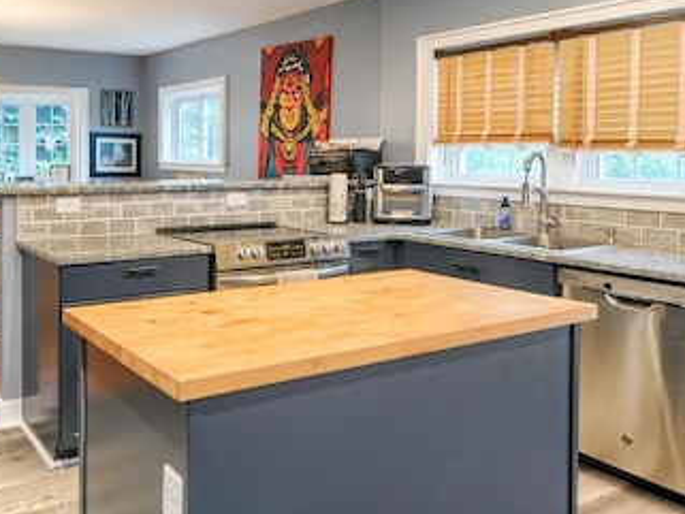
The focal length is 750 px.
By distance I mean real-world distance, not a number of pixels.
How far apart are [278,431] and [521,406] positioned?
2.47ft

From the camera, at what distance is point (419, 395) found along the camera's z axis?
176cm

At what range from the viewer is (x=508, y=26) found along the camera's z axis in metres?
4.11

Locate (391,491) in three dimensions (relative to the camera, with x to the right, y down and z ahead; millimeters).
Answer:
(101, 518, 1730)

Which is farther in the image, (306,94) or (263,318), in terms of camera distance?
(306,94)

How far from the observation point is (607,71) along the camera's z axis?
12.3ft

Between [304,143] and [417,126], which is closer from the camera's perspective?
[417,126]

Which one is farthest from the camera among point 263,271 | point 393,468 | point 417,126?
point 417,126

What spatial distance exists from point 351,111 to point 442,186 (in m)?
1.17

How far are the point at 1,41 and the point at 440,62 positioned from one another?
192 inches

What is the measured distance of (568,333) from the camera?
6.90 ft

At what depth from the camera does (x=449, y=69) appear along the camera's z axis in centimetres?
455

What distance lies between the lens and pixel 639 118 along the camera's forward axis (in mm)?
3633

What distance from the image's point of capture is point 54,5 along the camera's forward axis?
545cm

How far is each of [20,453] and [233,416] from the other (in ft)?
7.27

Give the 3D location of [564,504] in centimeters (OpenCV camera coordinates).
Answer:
(58, 66, 215)

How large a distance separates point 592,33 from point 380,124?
1.58 m

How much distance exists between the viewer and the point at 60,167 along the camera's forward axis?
7.76 metres

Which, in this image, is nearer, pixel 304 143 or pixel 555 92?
pixel 555 92

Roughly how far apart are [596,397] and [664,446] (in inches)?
12.1

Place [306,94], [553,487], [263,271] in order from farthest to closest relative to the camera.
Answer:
[306,94] > [263,271] > [553,487]

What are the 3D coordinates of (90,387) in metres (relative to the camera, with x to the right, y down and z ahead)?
(-0.62, 0.32, 1.81)

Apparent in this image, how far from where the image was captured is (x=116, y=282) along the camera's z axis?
312 centimetres
